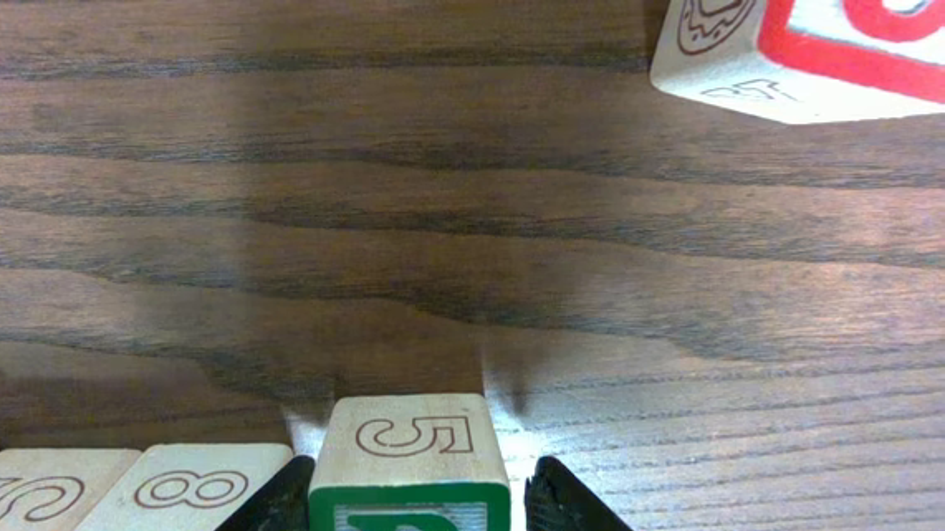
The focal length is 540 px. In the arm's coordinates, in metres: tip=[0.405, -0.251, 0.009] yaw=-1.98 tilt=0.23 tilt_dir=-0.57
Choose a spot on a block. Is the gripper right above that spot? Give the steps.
Block: pixel (409, 497)
Where the gripper would land: (414, 488)
Error right in the picture ≈ -0.001 m
Error up in the picture ≈ 0.009 m
Picture right, in the arm's axes = (cos(yaw), sin(yaw)) = (cos(-1.98), sin(-1.98)) = (-0.398, -0.917)
Picture up, in the arm's axes = (-sin(yaw), cos(yaw)) = (0.917, -0.398)
Move = error right × picture right + error up × picture up = -0.001 × (-0.398, -0.917) + 0.009 × (0.917, -0.398) = (0.009, -0.003) m
New position = tip + move = (0.405, -0.251) + (0.009, -0.003) = (0.414, -0.254) m
Length of the move = √(0.009² + (-0.003)²) = 0.009 m
Lined up (within 0.02 m)? 0.009 < 0.02, so yes
